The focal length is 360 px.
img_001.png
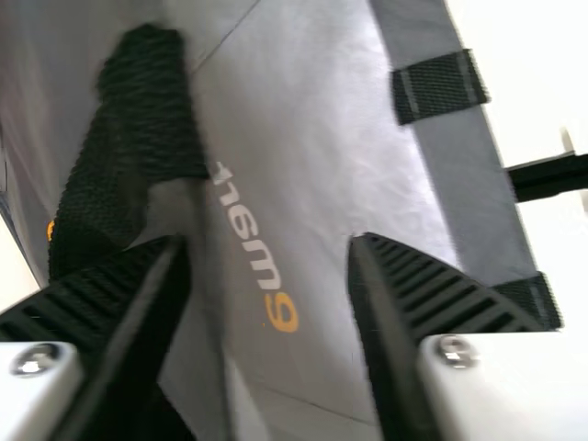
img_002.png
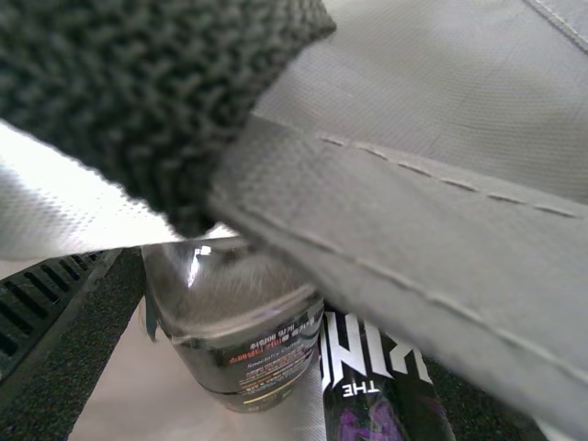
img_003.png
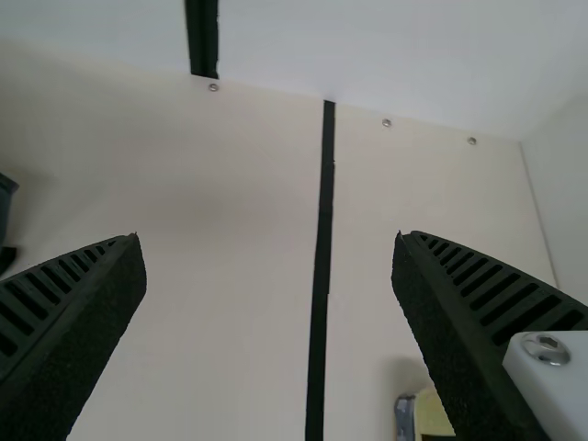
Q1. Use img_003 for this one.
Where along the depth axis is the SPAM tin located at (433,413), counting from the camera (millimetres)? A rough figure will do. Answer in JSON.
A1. {"result_mm": 318}

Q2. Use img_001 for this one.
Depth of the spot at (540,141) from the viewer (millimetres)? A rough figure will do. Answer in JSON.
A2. {"result_mm": 372}

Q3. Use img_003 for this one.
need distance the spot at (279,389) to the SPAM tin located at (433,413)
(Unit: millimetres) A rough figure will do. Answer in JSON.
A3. {"result_mm": 141}

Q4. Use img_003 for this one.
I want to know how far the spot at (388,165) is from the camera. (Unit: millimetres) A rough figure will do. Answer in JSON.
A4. {"result_mm": 498}

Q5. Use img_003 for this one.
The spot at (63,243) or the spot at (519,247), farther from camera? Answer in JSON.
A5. {"result": "spot at (519,247)"}

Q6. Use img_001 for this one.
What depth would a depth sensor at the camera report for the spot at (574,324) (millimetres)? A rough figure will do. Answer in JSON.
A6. {"result_mm": 422}

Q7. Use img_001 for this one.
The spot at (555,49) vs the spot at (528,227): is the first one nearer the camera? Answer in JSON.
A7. {"result": true}

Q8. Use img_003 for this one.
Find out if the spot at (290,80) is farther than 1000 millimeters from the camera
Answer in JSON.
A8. {"result": false}

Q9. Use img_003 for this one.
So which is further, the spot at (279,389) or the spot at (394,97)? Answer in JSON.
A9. {"result": "spot at (394,97)"}

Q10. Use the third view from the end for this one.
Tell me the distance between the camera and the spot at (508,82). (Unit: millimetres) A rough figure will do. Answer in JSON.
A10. {"result_mm": 371}

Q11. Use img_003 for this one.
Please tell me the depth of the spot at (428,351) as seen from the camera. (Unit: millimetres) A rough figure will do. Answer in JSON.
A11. {"result_mm": 87}

